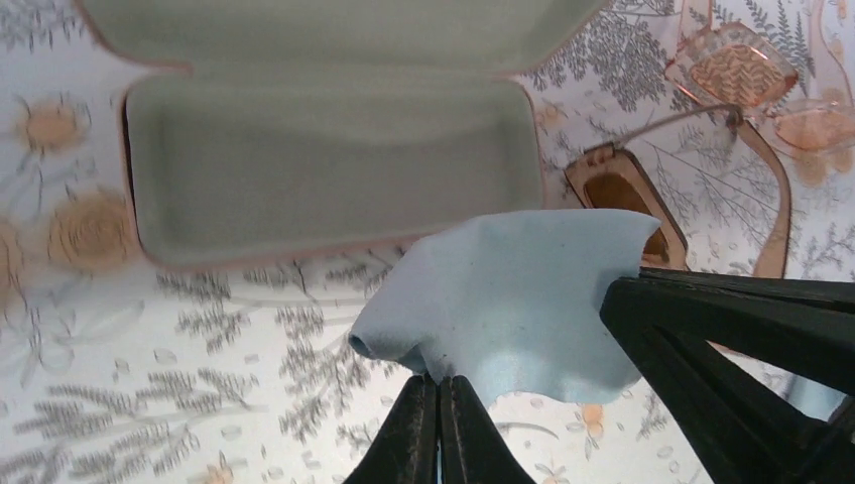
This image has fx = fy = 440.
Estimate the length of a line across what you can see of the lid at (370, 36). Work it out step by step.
Real size ≈ 16.3 cm
Endpoints: (102, 36), (569, 36)
Apparent size = 569 − 102 = 467 px
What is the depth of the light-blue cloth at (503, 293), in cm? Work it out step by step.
Real size ≈ 5.2 cm
Endpoints: (502, 214), (506, 393)
Apparent size = √((506 − 502)² + (393 − 214)²) = 179 px
Depth = focal length × real size ÷ apparent size = 440 × 5.2 ÷ 179 = 12.8 cm
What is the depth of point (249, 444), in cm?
16.4
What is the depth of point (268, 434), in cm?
16.7
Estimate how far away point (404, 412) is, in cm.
7.3
